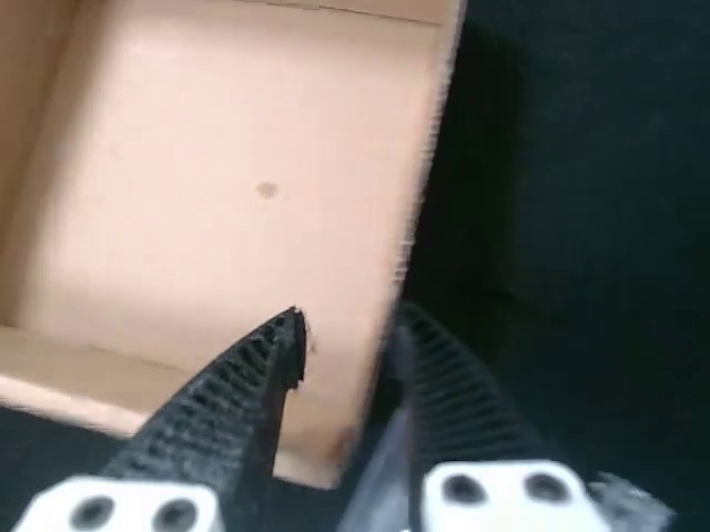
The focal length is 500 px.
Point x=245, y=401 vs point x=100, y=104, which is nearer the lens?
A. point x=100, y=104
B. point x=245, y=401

B. point x=245, y=401

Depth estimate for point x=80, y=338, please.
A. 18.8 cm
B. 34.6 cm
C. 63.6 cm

A. 18.8 cm

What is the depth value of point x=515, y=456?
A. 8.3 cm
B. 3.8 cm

A. 8.3 cm

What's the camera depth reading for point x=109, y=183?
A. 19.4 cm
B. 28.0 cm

A. 19.4 cm

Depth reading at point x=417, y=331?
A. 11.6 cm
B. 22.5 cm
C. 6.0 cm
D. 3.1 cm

A. 11.6 cm

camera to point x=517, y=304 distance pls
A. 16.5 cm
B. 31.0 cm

A. 16.5 cm

